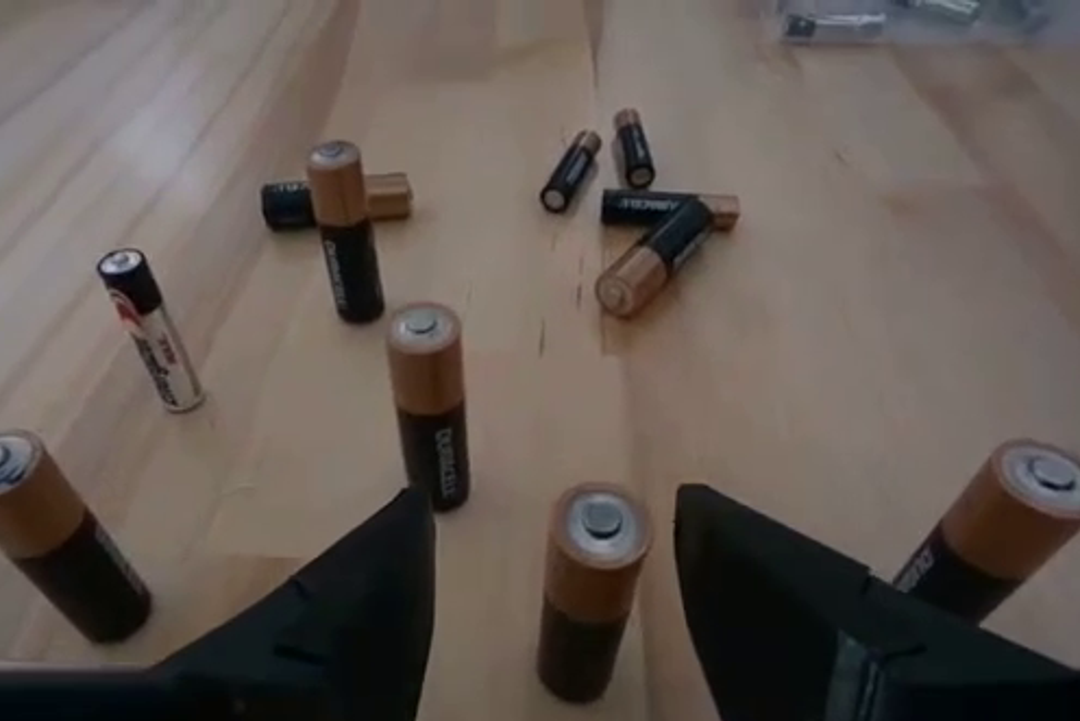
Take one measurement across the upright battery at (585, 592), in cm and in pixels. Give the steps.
Actual span ≈ 1.3 cm
Edges: (544, 581), (633, 605)
Span in the image = sqrt((633 - 544)^2 + (605 - 581)^2) = 92 px
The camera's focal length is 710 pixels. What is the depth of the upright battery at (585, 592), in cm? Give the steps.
Distance from the camera = focal length * actual span / span in the image = 710 * 1.3 / 92 = 10.0 cm
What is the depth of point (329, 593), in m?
0.071
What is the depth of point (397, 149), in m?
0.271
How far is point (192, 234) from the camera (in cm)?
23.6
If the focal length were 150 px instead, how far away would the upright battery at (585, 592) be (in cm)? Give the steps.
Distance from the camera = focal length * actual span / span in the image = 150 * 1.3 / 92 = 2.1 cm
